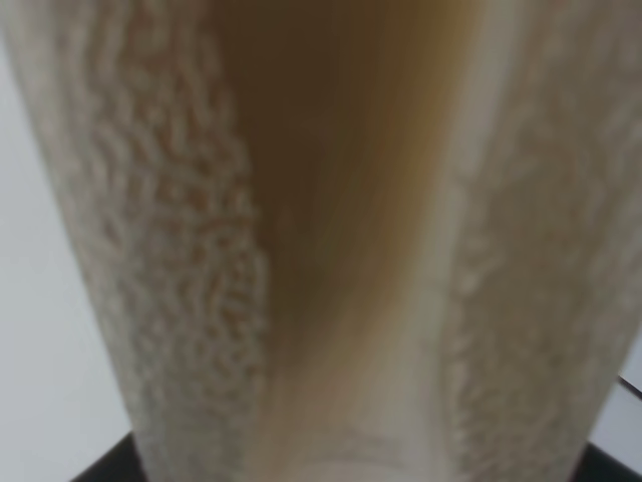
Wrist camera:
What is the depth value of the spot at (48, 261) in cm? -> 23.2 cm.
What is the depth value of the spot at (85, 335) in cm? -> 26.3 cm.
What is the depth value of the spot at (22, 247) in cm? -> 22.1 cm.
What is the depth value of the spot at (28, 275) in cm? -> 23.0 cm.
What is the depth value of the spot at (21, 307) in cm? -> 23.6 cm.
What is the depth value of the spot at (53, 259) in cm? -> 23.3 cm.
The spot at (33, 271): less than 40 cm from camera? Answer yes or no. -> Yes.
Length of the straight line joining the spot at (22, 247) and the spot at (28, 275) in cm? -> 1.4 cm.
